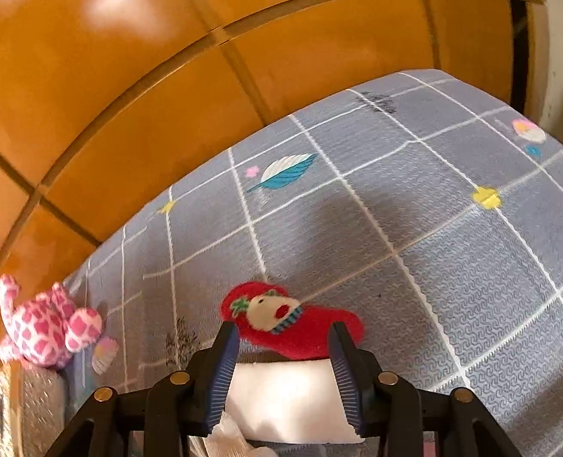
Pick the farther one: point <242, 223> or the red plush sock at pixel <289, 323>.
Options: point <242, 223> | the red plush sock at pixel <289, 323>
=> point <242, 223>
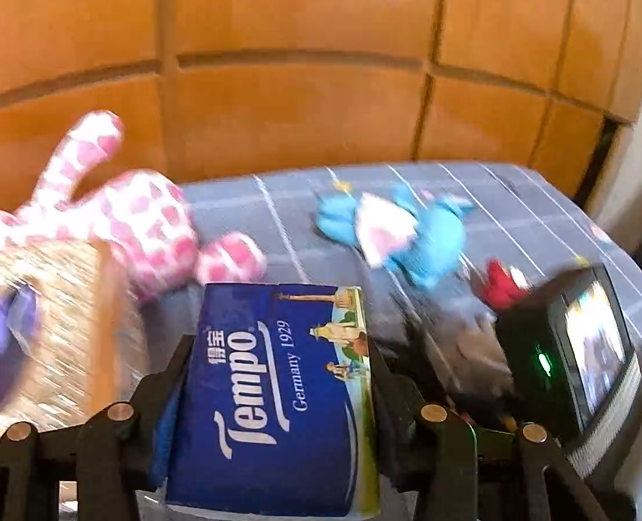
Pick the farther one: point <99, 329> or the Tempo tissue pack at pixel <279, 402>.
Options: the Tempo tissue pack at pixel <279, 402> | point <99, 329>
=> point <99, 329>
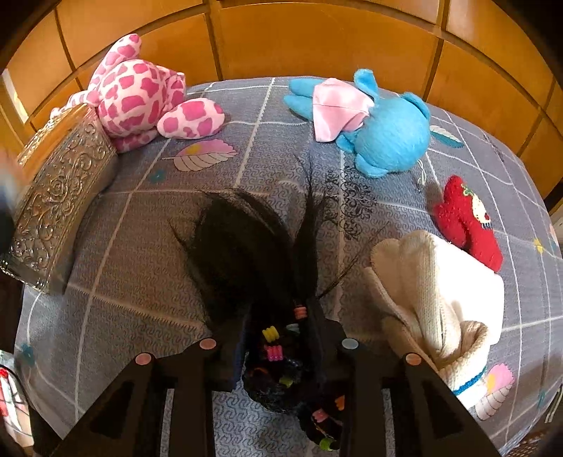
Pick the farther one: the black wig at pixel <246, 253> or the cream knitted hat at pixel <436, 299>.
Options: the cream knitted hat | the black wig
=> the black wig
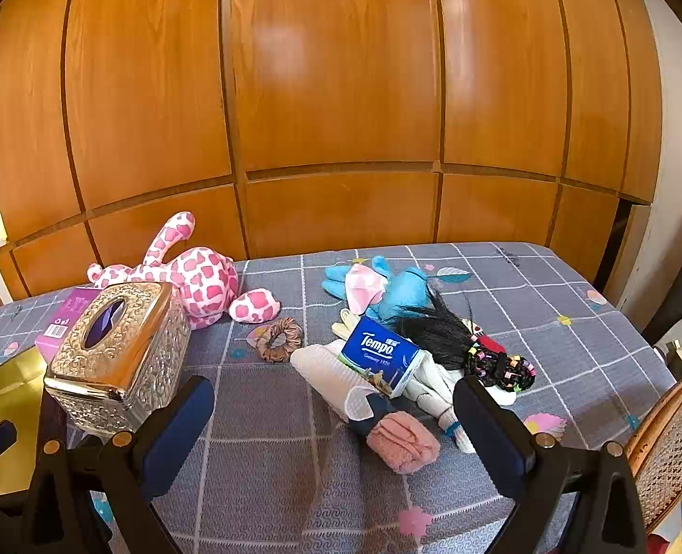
Pick the farther one: the pink-spotted plush at pixel <197, 277> or point <381, 261>.
Options: the pink-spotted plush at pixel <197, 277> | point <381, 261>
=> point <381, 261>
